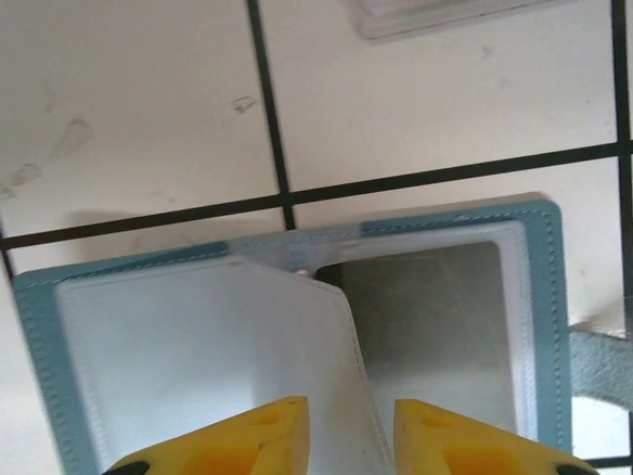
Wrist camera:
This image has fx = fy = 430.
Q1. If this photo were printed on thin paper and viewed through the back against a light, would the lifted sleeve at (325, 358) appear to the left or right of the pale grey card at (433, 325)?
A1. right

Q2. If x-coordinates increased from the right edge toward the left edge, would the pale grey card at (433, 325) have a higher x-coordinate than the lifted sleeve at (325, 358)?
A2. no

